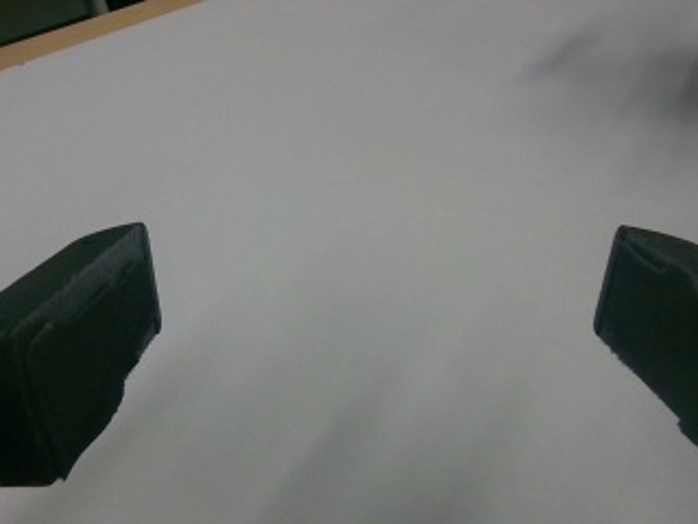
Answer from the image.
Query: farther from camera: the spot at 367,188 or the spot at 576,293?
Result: The spot at 367,188.
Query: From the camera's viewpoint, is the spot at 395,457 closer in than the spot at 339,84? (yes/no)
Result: Yes.
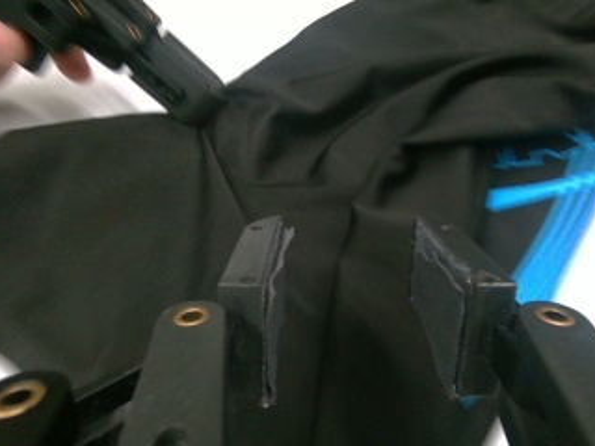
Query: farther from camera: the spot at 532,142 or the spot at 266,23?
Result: The spot at 266,23.
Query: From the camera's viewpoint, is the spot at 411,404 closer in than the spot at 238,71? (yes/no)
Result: Yes.
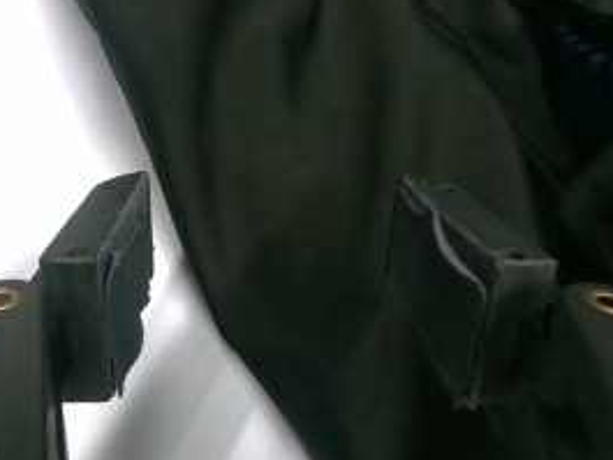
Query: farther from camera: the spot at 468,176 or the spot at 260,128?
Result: The spot at 468,176.
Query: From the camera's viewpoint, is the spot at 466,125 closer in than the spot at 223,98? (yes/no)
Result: No.
